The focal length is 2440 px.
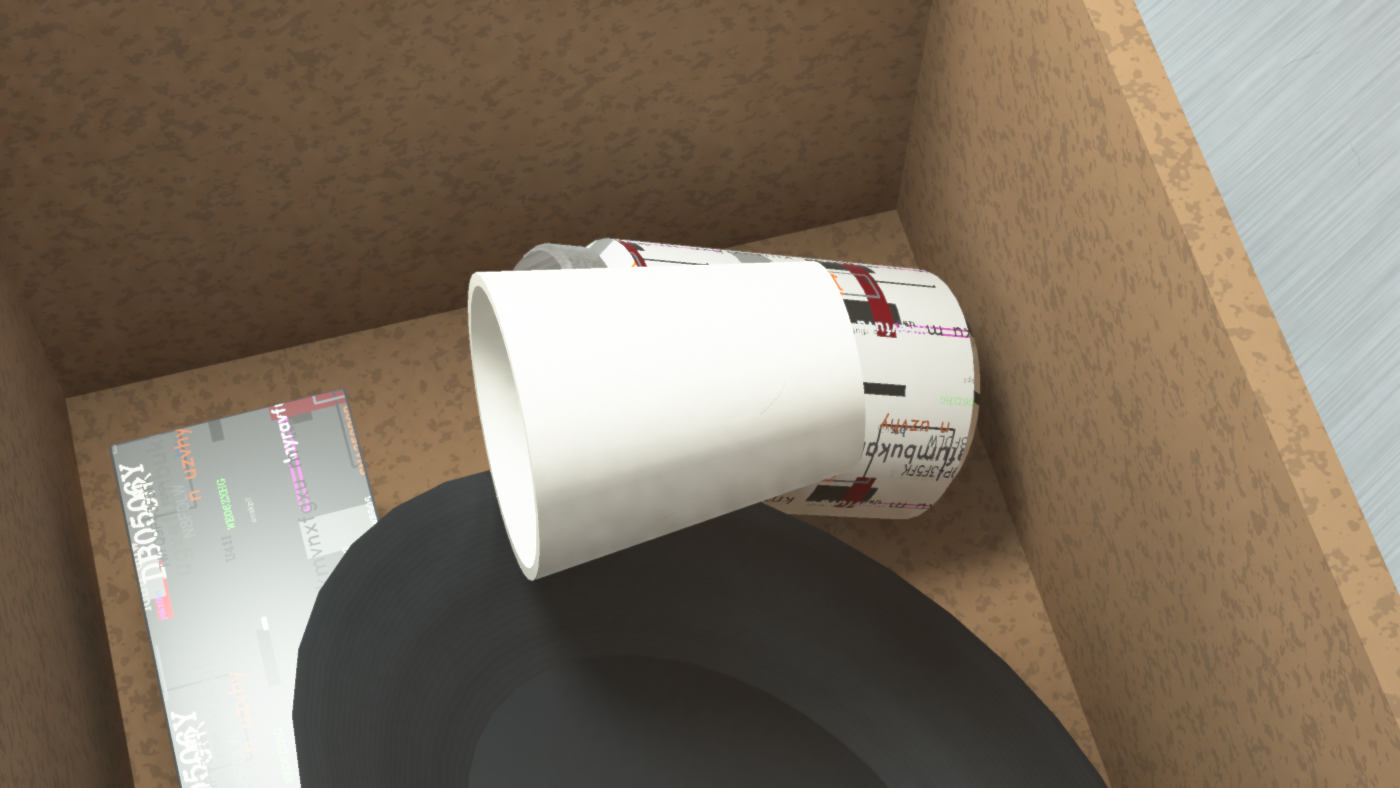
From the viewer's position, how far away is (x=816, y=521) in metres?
0.759

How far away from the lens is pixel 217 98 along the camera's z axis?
66.1 cm

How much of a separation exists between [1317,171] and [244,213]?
0.362m

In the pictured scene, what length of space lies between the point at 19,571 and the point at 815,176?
0.302 meters

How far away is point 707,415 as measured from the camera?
0.554 metres

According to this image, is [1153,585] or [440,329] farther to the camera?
[440,329]

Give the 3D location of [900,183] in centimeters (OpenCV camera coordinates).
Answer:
(6.6, -6.9, 79.9)

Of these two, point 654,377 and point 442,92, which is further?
point 442,92

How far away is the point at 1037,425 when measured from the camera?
70.8 cm

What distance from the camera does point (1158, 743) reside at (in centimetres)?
66.5

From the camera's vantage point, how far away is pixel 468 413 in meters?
0.774

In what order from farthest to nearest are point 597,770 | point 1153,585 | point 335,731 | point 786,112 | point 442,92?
1. point 786,112
2. point 442,92
3. point 1153,585
4. point 597,770
5. point 335,731

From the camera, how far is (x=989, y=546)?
2.480 ft

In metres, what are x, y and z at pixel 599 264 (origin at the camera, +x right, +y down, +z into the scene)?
(-0.028, -0.036, 0.675)

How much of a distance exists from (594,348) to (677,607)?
104 mm

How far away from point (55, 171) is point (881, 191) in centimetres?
27.0

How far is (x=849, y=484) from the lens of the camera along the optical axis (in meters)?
0.703

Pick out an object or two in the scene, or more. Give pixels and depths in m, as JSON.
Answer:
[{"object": "cup", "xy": [657, 398], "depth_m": 0.549}]
